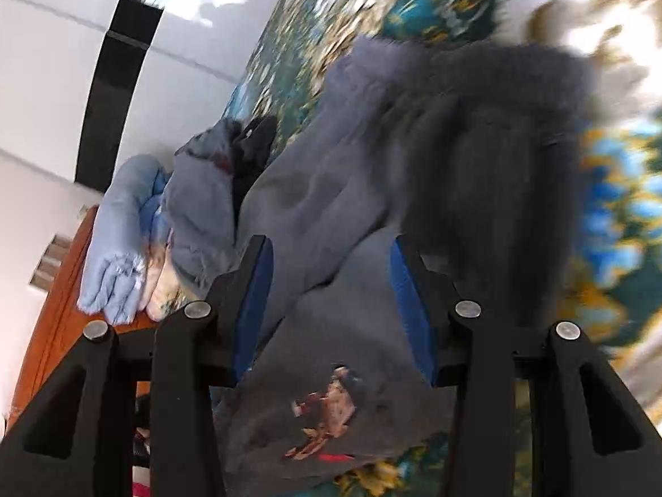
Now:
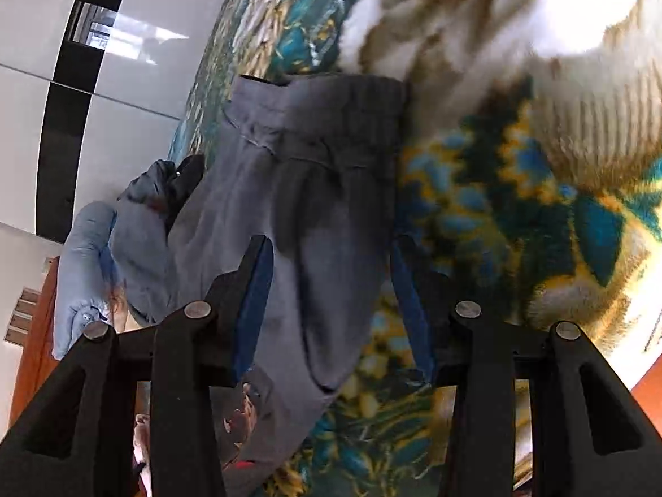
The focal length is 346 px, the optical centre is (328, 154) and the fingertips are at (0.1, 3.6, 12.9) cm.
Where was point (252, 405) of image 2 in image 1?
[345, 390]
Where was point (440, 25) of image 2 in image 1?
[619, 18]
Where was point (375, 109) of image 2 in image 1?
[568, 88]
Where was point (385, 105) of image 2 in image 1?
[579, 85]
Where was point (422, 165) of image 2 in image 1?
[611, 150]
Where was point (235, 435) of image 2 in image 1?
[307, 419]
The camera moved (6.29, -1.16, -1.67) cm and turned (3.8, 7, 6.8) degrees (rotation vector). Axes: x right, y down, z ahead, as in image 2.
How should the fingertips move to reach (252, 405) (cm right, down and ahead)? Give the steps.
Match in image 1: (345, 390)
Lens distortion: too large to triangulate
Estimated depth ≈ 20.4 cm
Right of the camera ≈ -5.7 cm
Down from the camera ≈ 18.7 cm
From the fingertips = (right, down, depth) - fingertips = (-5.7, 18.7, 20.4) - (0.1, 3.6, 12.9) = (-5.8, 15.1, 7.5) cm
Between the fingers? no
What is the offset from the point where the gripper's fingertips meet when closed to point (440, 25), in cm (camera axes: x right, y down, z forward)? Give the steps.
Match in image 1: (619, 18)
Lens distortion: too large to triangulate
Estimated depth ≈ 14.2 cm
Right of the camera ≈ 5.0 cm
Down from the camera ≈ -5.8 cm
From the fingertips = (right, down, depth) - fingertips = (5.0, -5.8, 14.2) - (0.1, 3.6, 12.9) = (4.9, -9.4, 1.3) cm
Between the fingers? no
